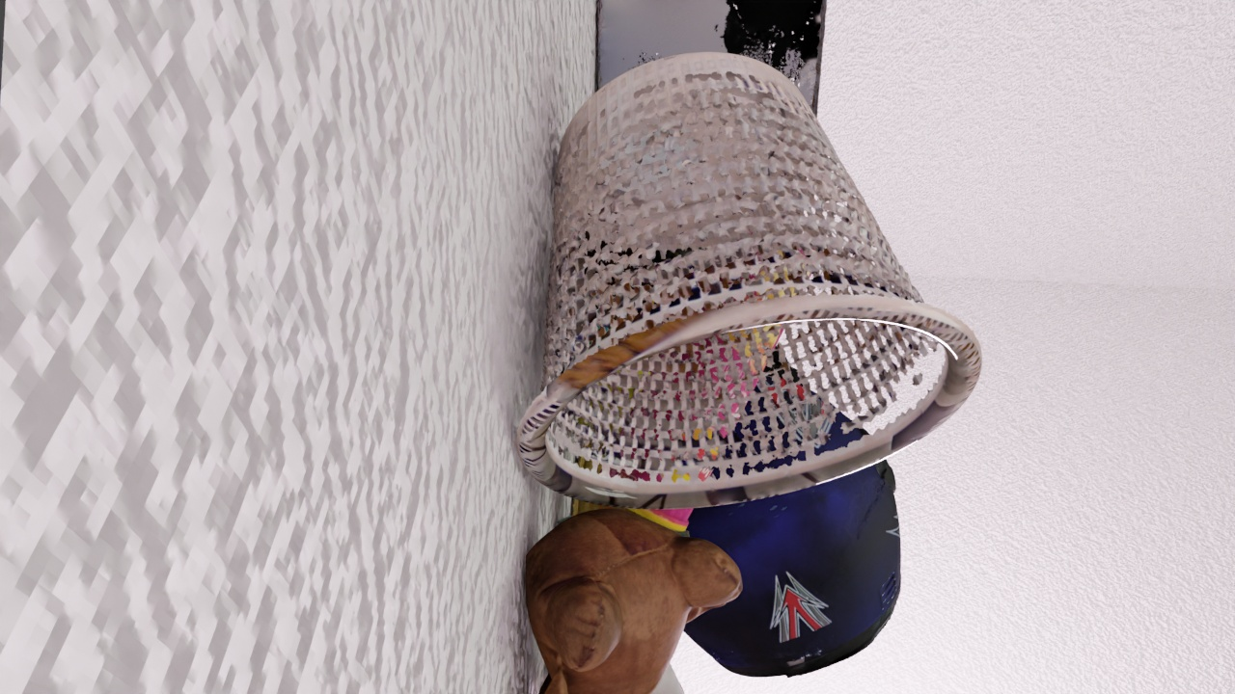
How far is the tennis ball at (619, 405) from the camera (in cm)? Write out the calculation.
Endpoints: (567, 410), (659, 410)
Real span ≈ 6.8 cm
Apparent span = 659 − 567 = 92 px
Focal length ≈ 890 px
Depth = focal length × real span / apparent span = 890 × 6.8 / 92 = 65.8 cm
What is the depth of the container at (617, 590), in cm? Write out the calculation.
Endpoints: (617, 509), (618, 693)
Real span ≈ 12.8 cm
Apparent span = √((618 − 617)² + (693 − 509)²) = 184 px
Depth = focal length × real span / apparent span = 890 × 12.8 / 184 = 61.9 cm
